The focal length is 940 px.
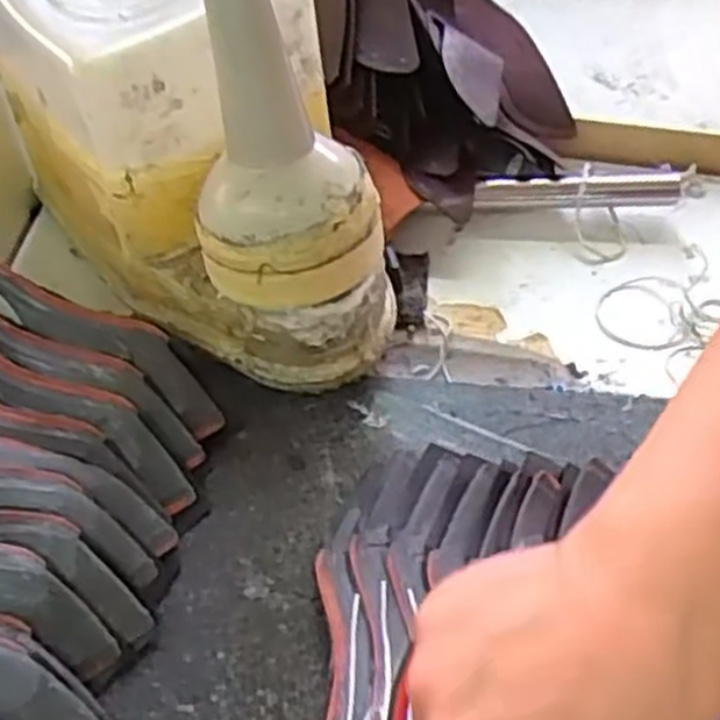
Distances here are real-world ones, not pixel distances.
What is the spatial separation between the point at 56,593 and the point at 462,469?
19.5 centimetres

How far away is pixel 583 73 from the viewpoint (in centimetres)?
67.0

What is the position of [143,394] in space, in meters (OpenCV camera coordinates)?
(-0.111, 0.018, 0.482)

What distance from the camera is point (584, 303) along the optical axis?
0.58 m

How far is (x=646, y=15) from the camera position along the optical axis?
2.373 ft

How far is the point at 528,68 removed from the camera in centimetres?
67.9

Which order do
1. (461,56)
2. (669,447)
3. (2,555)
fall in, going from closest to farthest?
(669,447) < (2,555) < (461,56)

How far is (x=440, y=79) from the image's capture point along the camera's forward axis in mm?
593

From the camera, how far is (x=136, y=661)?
0.43 metres

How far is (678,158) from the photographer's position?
0.64 m

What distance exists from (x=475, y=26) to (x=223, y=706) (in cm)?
53.1

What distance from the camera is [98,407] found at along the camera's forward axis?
18.50 inches

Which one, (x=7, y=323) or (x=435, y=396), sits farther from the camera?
(x=435, y=396)

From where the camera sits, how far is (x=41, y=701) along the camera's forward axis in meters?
0.40

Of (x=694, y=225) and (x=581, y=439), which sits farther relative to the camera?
(x=694, y=225)

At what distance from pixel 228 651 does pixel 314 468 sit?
0.341 ft

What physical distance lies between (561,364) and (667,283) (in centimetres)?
9.9

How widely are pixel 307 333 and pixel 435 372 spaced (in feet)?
0.34

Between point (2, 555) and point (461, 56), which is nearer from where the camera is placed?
point (2, 555)

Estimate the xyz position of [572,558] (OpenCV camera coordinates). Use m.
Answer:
(0.064, 0.060, 0.282)

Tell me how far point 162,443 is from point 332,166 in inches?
6.40

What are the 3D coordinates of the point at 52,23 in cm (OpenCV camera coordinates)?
(-15.0, -16.5, 46.1)

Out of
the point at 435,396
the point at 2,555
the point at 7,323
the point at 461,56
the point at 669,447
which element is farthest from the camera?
the point at 461,56
